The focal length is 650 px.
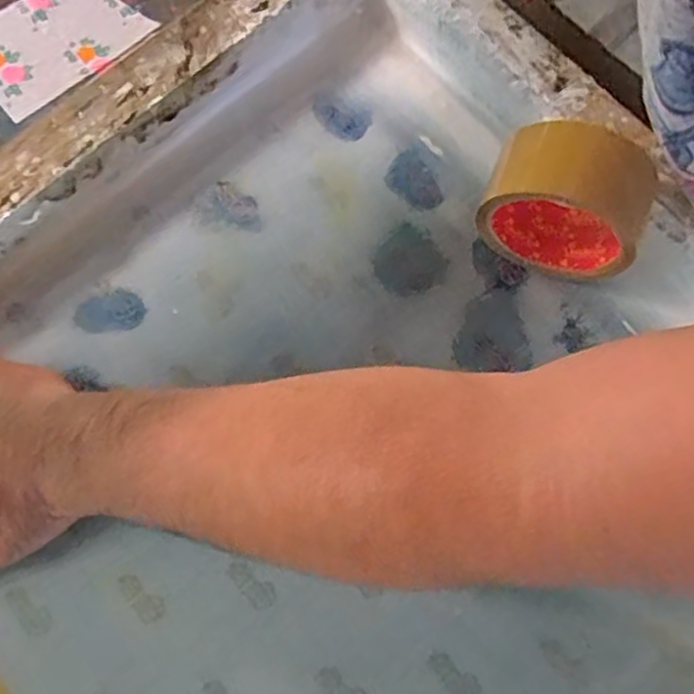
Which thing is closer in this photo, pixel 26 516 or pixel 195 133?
pixel 26 516

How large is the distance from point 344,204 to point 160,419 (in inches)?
8.29

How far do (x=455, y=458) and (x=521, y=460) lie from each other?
23 millimetres

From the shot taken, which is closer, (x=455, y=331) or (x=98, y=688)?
(x=98, y=688)

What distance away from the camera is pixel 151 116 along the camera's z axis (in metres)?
0.414

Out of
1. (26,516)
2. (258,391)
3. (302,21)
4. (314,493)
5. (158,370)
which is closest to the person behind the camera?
(314,493)

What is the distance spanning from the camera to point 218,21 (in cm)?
42.9

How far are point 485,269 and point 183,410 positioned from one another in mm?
228

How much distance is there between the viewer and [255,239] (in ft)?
1.426

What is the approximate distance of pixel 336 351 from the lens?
0.417 m

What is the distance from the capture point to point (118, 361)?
1.345 feet

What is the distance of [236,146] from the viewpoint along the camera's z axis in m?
0.453

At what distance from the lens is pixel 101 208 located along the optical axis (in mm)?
432

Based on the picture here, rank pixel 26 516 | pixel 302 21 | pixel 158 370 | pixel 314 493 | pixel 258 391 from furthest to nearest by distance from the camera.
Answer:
pixel 302 21 → pixel 158 370 → pixel 26 516 → pixel 258 391 → pixel 314 493

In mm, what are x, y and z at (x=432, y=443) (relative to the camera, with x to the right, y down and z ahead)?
(32, 36, 242)

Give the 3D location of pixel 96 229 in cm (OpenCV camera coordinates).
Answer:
(-16.5, -7.7, 42.9)

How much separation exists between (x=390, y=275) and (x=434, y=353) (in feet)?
0.194

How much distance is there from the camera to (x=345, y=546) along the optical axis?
248 millimetres

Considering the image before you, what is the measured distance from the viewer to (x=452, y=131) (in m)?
0.460

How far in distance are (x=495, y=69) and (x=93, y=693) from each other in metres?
0.445

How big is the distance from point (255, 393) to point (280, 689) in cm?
18.2

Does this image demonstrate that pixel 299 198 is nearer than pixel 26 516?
No

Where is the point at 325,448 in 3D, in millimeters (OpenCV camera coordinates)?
(-9, 40, 257)
